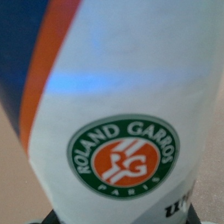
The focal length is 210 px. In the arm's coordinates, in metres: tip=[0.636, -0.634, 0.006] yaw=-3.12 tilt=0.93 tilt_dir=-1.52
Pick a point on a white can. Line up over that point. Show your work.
White can: at (127, 121)
Spot straight below the gripper: (127, 218)
Offset right in the picture ≈ 0.013 m
Offset up in the picture ≈ -0.036 m (measured in the arm's xy plane; from this camera angle, the point appears above the landing spot)
Picture right, in the arm's axes = (cos(yaw), sin(yaw)) = (cos(-3.12), sin(-3.12)) = (-1.000, -0.022)
Picture up, in the arm's axes = (-sin(yaw), cos(yaw)) = (0.022, -1.000)
Move = offset right × picture right + offset up × picture up = 0.013 × (-1.000, -0.022) + (-0.036) × (0.022, -1.000) = (-0.014, 0.036) m
Target = tip + move = (0.636, -0.634) + (-0.014, 0.036) = (0.622, -0.598) m
Distance to move = √((-0.014)² + 0.036²) = 0.039 m
Already lined up (within 0.02 m)? 0.039 ≥ 0.02, so no
